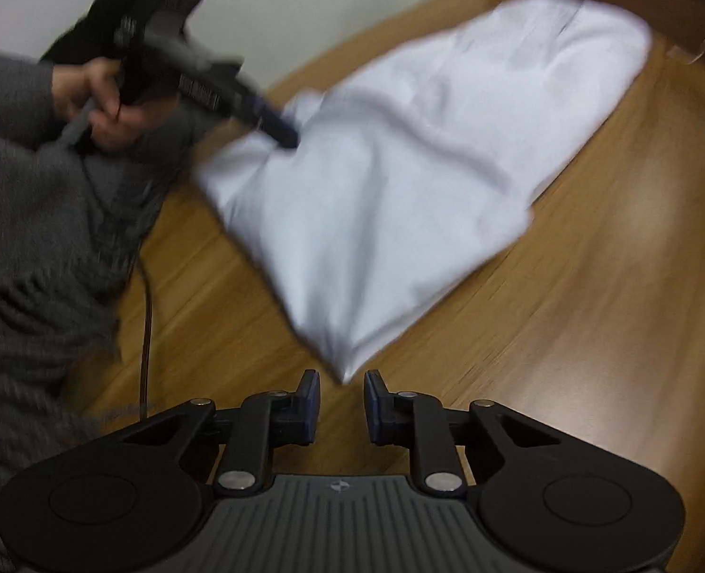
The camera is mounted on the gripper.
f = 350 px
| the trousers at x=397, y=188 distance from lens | 22.9 centimeters |
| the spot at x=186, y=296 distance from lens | 25.0 centimeters |
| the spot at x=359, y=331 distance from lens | 19.3 centimeters |
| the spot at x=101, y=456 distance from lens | 5.6 centimeters |
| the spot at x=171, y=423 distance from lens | 8.0 centimeters |
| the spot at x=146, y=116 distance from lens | 24.7 centimeters |
